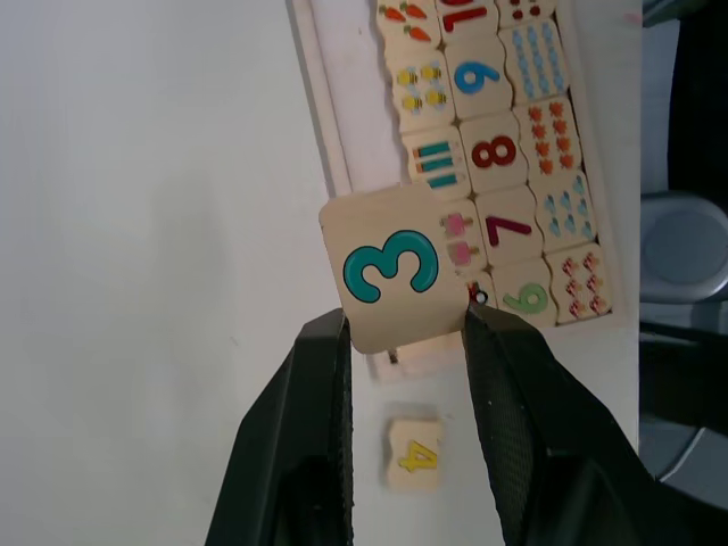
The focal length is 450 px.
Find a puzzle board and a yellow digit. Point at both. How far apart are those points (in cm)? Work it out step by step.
Puzzle board: at (527, 133), depth ~ 21.6 cm
Yellow digit: at (421, 457), depth ~ 22.9 cm
Offset across the image ~ 16.9 cm
Depth offset = 22.9 - 21.6 = 1.3 cm
Distance = sqrt(offset across the image**2 + depth offset**2) = sqrt(16.9**2 + 1.3**2) = 16.9 cm
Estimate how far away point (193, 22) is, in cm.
21.4
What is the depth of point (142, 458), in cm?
23.2
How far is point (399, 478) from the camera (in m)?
0.231
